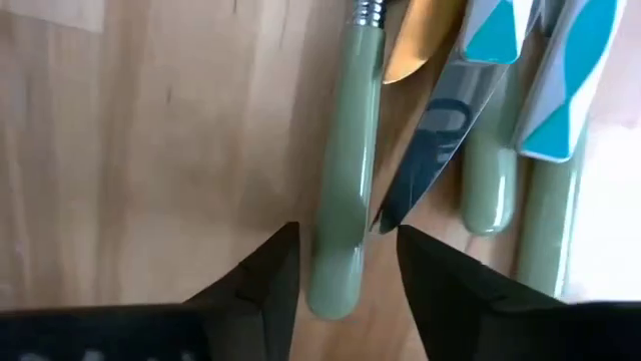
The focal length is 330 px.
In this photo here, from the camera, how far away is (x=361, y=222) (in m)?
0.103

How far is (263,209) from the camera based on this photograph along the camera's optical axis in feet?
0.367

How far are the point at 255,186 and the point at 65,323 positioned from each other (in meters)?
0.077

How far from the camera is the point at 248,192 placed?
4.33 inches

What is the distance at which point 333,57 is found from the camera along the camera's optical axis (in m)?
0.100

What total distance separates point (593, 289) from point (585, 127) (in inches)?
2.78

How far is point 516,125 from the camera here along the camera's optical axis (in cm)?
9.9

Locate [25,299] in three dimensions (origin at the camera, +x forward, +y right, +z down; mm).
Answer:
(115, -108, 43)

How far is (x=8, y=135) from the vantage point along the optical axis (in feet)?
0.326

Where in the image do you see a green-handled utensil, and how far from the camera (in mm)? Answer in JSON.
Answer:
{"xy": [344, 170], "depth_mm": 99}

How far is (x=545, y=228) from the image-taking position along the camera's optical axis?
11.5cm

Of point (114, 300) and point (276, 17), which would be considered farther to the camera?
point (114, 300)

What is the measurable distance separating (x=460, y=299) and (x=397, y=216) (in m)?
0.038

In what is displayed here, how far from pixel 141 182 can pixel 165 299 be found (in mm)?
45

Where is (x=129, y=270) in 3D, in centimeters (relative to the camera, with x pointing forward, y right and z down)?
(11.5, -7.0, 3.2)

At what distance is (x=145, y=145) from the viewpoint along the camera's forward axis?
0.103 meters

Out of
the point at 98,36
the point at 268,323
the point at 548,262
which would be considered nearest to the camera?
the point at 268,323

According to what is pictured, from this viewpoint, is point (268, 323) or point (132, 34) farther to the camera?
point (132, 34)
